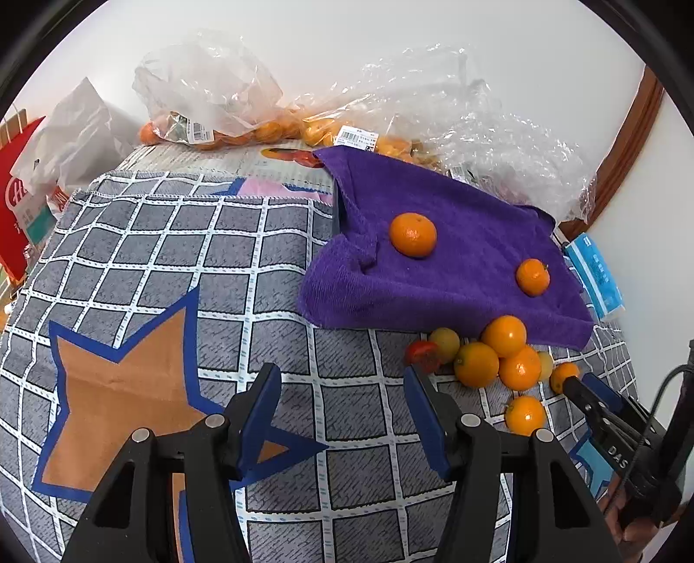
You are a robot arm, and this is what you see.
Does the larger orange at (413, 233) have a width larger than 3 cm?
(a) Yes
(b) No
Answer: (a) Yes
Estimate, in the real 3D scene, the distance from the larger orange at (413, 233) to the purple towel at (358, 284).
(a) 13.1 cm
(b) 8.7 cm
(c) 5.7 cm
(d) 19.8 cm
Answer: (b) 8.7 cm
